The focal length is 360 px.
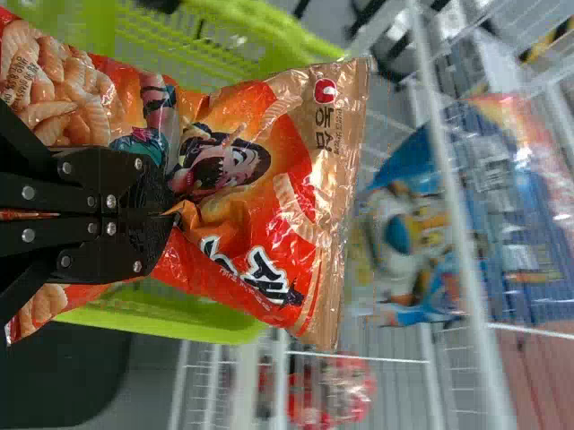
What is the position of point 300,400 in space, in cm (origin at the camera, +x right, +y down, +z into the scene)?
(1.6, 30.7, 57.2)

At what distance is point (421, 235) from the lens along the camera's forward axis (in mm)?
427

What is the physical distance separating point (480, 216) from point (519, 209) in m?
0.04

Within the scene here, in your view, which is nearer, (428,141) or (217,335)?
(217,335)

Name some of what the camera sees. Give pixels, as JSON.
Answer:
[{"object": "green basket", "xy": [193, 321]}]

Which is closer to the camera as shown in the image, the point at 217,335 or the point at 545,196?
the point at 217,335

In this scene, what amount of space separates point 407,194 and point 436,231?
6.3 centimetres

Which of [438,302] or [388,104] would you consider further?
[388,104]

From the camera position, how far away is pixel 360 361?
563mm

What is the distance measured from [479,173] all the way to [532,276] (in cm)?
12.3

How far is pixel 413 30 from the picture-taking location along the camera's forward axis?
0.34 metres

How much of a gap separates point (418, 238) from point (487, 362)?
0.767 ft

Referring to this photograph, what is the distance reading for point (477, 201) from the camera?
0.40 meters

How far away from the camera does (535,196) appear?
383mm

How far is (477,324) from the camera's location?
21.7 cm

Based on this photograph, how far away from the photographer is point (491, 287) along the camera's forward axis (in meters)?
0.37

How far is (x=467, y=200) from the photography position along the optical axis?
40.2 centimetres

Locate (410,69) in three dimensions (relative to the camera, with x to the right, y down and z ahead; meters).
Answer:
(0.740, -0.894, 2.179)
